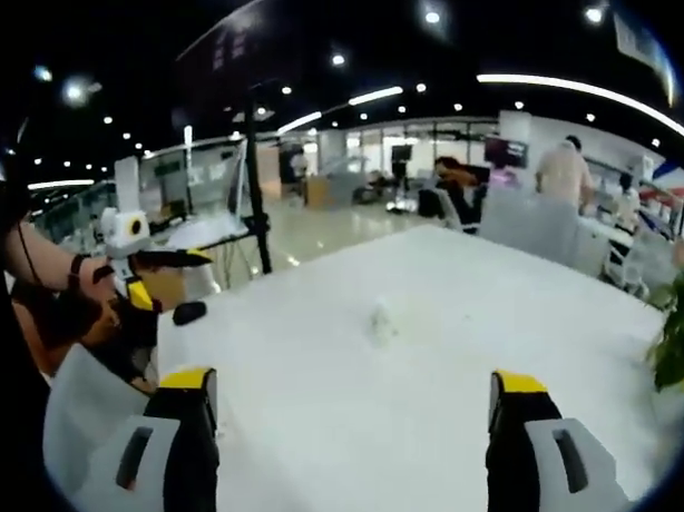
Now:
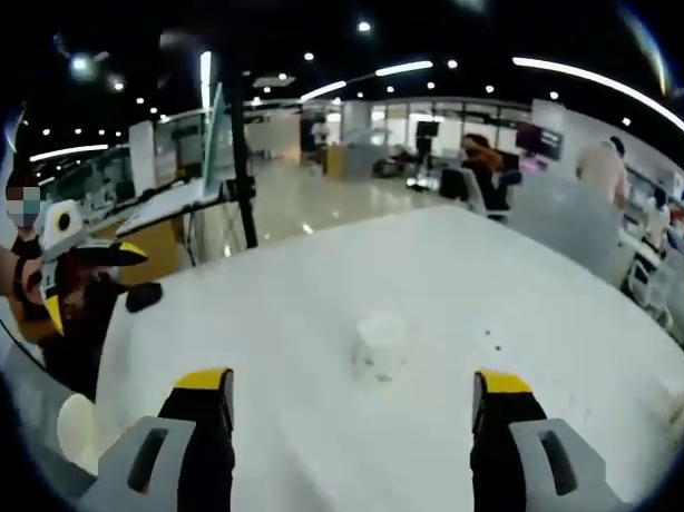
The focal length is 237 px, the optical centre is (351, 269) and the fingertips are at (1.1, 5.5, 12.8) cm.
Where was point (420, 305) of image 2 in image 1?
[412, 297]
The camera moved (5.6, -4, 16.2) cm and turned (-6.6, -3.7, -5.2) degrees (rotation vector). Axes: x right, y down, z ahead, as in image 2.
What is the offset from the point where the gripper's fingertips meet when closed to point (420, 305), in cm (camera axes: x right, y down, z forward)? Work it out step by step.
In image 1: (412, 297)
Lens distortion: small
Without the rotation = (412, 297) rotated by (6.6, 3.7, 5.2) degrees = (426, 276)
Shift in y = 276 - 305 = -29 px
Pixels from centre = 276 - 269 = 7 px
Depth = (focal length · move down - pixels from centre · move ahead) / shift = (237 · (-4) - 7 · 16.2) / (-29) = (-948 - 113.4) / (-29) = -1061.4 / (-29) = 36.6 cm
Right of the camera ≈ 11.1 cm
Down from the camera ≈ 5.8 cm
Offset = (right, down, depth) - fingertips = (11.1, 5.8, 36.6) - (1.1, 5.5, 12.8) = (10.0, 0.3, 23.8) cm
Between the fingers? no
